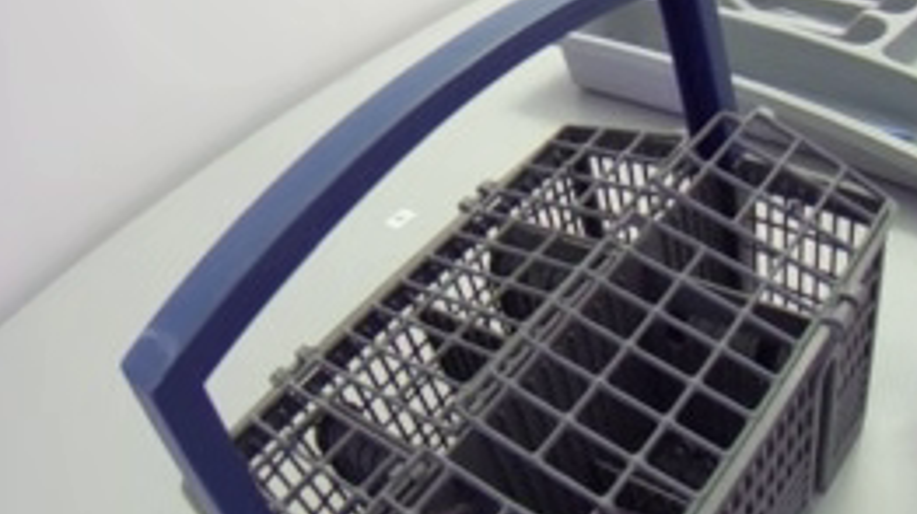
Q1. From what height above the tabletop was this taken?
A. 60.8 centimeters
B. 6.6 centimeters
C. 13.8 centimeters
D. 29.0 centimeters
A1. D. 29.0 centimeters

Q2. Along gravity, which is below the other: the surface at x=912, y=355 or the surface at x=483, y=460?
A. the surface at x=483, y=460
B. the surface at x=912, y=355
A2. B. the surface at x=912, y=355

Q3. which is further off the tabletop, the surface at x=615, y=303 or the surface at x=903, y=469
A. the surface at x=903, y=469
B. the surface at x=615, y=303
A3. B. the surface at x=615, y=303

